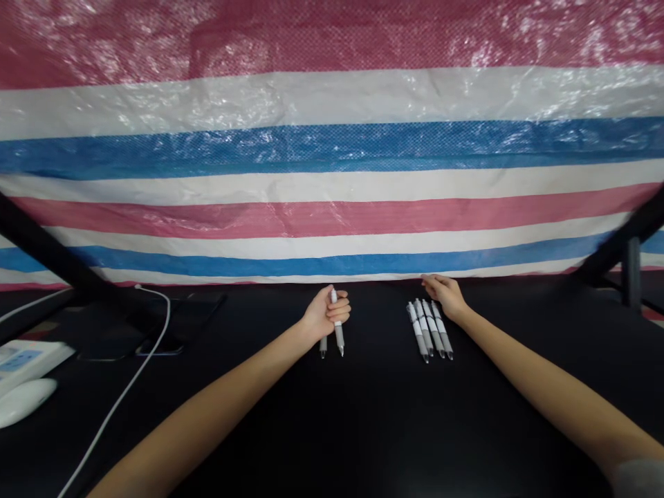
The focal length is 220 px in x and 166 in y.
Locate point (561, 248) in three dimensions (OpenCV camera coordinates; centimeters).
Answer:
(48.1, -0.2, 41.8)

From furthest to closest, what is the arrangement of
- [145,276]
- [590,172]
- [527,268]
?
1. [145,276]
2. [527,268]
3. [590,172]

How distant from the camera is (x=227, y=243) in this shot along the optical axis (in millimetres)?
379

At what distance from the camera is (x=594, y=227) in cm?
39.2

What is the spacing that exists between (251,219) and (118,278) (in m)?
0.431

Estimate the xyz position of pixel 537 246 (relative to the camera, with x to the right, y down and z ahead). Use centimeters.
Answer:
(41.0, -0.6, 40.4)

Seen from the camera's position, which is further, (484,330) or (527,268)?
(527,268)

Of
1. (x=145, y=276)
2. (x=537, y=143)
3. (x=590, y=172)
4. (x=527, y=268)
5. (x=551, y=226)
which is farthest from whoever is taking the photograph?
(x=145, y=276)

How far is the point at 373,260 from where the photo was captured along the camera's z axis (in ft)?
1.349

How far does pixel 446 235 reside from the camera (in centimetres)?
36.4

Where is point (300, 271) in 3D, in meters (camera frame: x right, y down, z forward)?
(-0.059, 0.059, 0.430)

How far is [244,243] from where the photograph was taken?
0.380m

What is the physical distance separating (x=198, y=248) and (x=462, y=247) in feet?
1.533

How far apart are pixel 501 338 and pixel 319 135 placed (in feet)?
1.443

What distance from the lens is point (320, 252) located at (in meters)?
0.393

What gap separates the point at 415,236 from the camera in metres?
0.367

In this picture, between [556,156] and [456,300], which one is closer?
[556,156]

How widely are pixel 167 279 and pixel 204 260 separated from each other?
0.519 feet

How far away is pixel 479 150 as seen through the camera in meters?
0.255

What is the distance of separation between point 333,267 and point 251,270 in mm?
160

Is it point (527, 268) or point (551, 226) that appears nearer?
point (551, 226)

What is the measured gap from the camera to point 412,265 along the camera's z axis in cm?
42.0

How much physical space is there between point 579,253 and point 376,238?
1.583ft
